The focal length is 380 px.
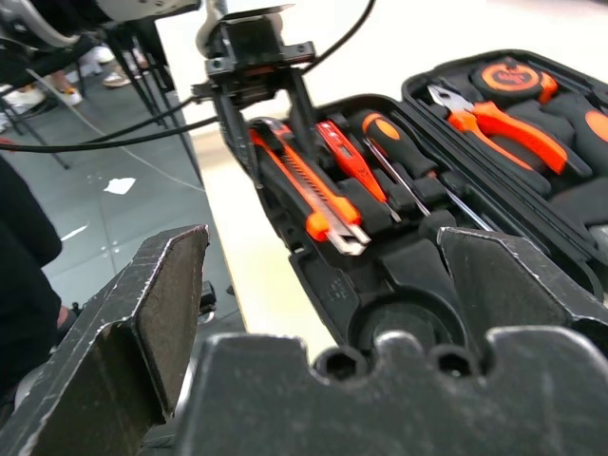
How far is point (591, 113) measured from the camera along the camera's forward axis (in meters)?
0.277

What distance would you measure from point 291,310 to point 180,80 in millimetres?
357

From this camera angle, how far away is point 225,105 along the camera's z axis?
0.242 metres

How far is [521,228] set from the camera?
0.228 meters

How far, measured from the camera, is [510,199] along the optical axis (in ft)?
0.778

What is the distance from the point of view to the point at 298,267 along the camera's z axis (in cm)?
22.3

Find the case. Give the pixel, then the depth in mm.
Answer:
(304, 186), 230 mm

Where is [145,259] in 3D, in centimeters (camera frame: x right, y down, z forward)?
(-2.9, 0.6, 7.1)

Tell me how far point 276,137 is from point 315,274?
0.097 meters

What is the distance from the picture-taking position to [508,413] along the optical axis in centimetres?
4.3

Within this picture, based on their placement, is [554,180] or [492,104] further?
[492,104]

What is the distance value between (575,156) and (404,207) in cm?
12.3

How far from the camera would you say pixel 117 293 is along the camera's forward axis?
63 mm

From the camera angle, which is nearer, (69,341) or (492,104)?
(69,341)

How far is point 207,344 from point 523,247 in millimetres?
61

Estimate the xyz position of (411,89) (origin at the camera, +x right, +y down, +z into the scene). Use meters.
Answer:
(0.102, -0.125, 0.345)

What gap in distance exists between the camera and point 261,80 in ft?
0.830
